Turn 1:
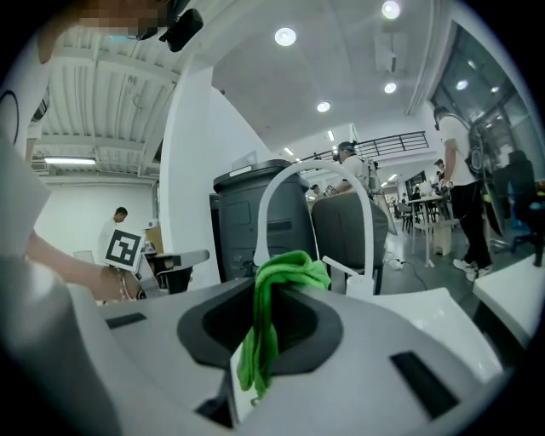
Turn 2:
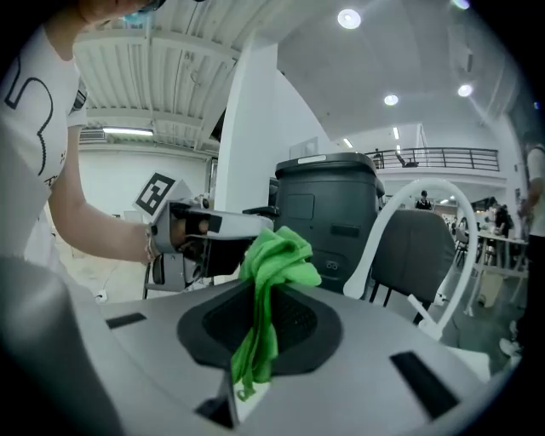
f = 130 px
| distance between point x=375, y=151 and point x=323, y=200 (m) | 5.723 |
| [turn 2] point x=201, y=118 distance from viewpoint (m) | 2.072 |
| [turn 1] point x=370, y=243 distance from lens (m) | 0.190 |
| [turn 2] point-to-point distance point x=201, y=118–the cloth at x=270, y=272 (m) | 3.141 |
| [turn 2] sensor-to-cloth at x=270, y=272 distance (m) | 0.093 |
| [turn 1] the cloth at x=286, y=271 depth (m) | 0.092 |
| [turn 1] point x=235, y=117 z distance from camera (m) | 2.241 |
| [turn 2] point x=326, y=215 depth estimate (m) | 0.525 |
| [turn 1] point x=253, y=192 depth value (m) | 0.653 |
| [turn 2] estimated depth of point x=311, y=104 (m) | 3.543 |
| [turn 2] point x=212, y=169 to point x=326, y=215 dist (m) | 2.266 |
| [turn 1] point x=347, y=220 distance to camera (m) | 0.583 |
